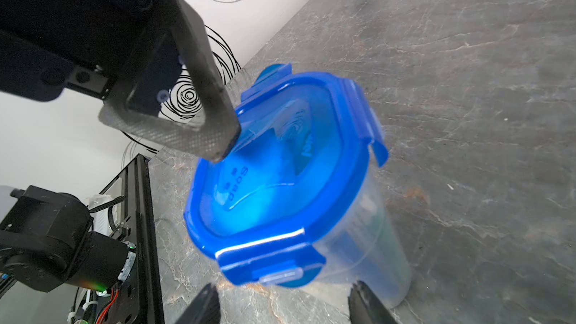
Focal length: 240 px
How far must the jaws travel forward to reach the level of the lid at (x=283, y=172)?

Approx. 0.013 m.

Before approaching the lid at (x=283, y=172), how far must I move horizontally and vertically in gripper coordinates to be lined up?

0.001 m left; 0.044 m up.

